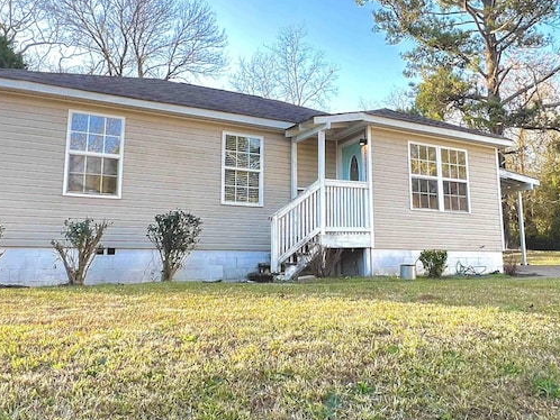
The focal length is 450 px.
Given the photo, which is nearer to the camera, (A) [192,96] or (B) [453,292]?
(B) [453,292]

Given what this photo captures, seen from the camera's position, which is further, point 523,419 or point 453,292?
point 453,292

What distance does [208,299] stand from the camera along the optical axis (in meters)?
4.98

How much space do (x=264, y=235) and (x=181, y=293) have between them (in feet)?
12.8

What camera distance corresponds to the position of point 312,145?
9.95 m

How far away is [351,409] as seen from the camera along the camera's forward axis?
2.25 metres

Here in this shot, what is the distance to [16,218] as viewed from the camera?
729 centimetres

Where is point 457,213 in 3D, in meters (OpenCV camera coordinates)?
(4.07, 0.08, 10.29)

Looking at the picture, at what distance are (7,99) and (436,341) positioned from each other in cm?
757

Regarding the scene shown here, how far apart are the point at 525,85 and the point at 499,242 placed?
1291cm

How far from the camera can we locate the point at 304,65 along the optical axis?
2543 cm

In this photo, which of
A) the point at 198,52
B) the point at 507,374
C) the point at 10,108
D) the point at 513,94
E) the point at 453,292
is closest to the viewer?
the point at 507,374

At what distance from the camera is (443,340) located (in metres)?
3.25

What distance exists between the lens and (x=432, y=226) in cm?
991

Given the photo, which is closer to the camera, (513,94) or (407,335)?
(407,335)

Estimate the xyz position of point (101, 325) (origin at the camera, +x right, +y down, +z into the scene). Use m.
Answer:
(-1.39, 0.90, 3.51)

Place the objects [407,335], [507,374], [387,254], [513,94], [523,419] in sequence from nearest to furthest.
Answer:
[523,419], [507,374], [407,335], [387,254], [513,94]

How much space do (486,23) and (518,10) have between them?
1337mm

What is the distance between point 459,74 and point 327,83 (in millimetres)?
8477

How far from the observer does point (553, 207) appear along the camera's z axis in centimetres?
2308

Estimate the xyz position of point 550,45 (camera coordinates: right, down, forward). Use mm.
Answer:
(10764, -6564, 17516)

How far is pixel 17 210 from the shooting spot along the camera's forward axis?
731cm

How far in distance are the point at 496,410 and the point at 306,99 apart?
2440 centimetres
